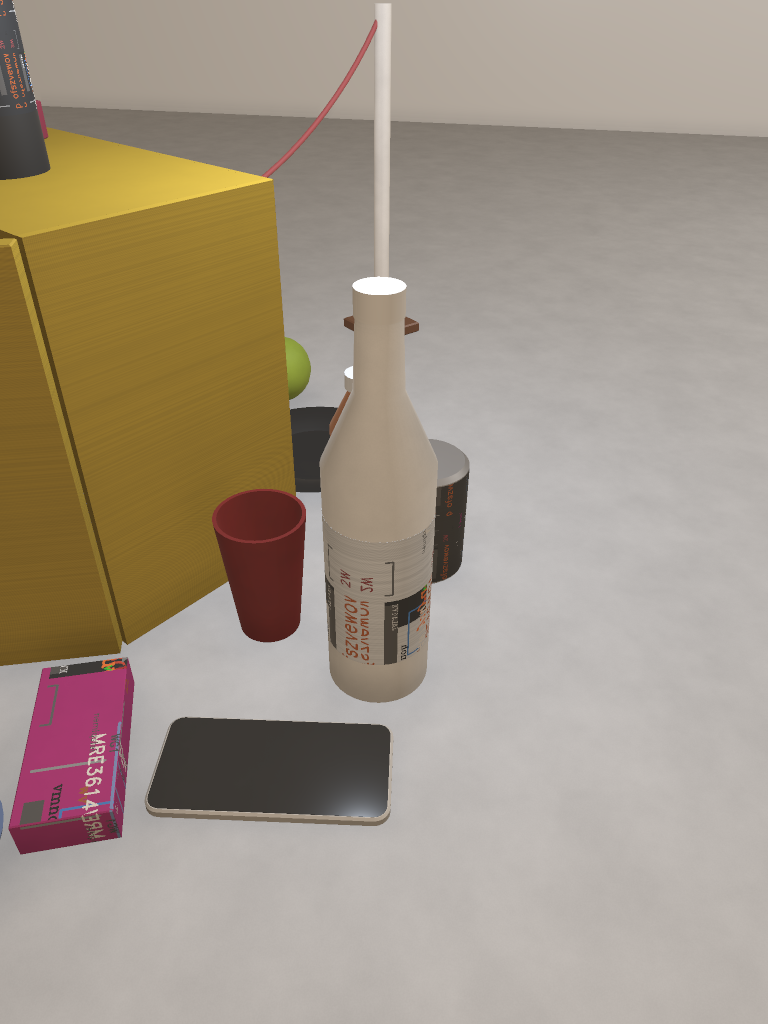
Relative to the camera, the bottle at <378, 512> sits at a depth of 18.7in.
The segment joining the phone at <273, 771> and the cup at <263, 563> has a length of 5.7in.
The depth at the cup at <263, 563> is 22.3in.
Between the spot at pixel <472, 501> and the spot at pixel <483, 235>, the object deeper in the scene is the spot at pixel <483, 235>.
The estimated depth of the box at <75, 757> from the camera is 19.7in.
